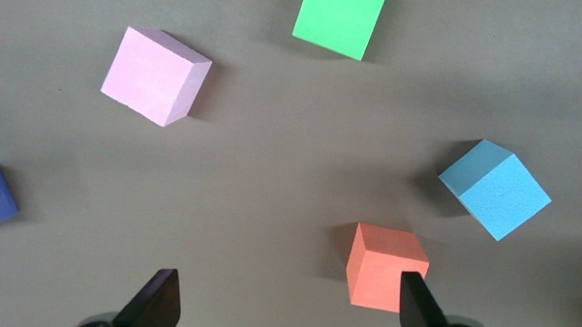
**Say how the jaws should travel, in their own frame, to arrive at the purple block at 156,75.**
Left: 12.1 centimeters, up: 11.1 centimeters, forward: 16.0 centimeters

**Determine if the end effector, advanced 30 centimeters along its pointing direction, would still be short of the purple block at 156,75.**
No

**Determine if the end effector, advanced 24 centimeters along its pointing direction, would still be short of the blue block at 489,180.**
No

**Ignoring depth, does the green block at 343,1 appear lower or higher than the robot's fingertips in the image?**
Higher

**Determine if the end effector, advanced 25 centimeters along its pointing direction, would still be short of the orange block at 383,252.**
No

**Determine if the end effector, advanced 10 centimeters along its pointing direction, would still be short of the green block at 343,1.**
Yes

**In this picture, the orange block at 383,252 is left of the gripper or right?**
right

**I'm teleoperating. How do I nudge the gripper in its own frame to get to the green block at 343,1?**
Right: 3.4 centimeters, up: 16.7 centimeters, forward: 14.6 centimeters

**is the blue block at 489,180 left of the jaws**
No

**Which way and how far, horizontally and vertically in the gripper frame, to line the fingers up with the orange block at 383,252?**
Right: 7.6 centimeters, down: 5.0 centimeters

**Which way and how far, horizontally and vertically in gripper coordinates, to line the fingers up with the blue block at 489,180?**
Right: 16.5 centimeters, up: 2.1 centimeters

